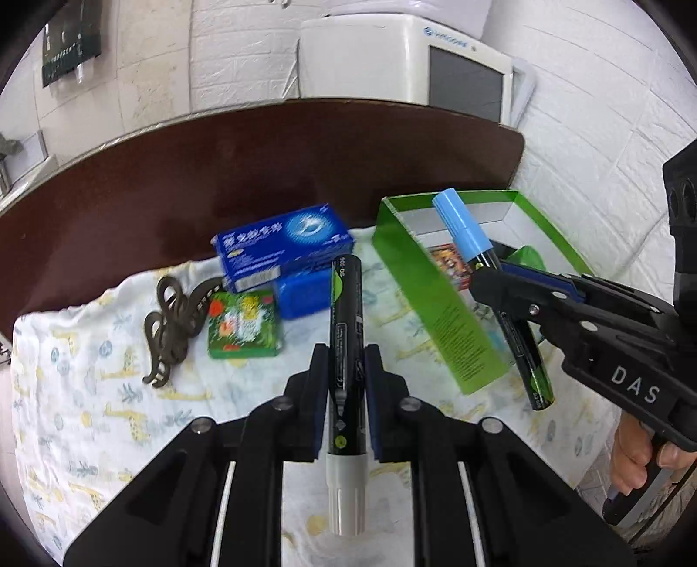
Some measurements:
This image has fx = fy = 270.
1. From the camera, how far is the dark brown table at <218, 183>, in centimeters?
22.9 cm
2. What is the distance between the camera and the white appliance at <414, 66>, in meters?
0.235 m
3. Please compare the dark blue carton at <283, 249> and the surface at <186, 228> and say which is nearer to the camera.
the dark blue carton at <283, 249>
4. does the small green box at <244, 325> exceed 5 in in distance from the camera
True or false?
true
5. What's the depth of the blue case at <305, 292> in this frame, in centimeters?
21.3 cm
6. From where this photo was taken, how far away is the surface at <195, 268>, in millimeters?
244 mm
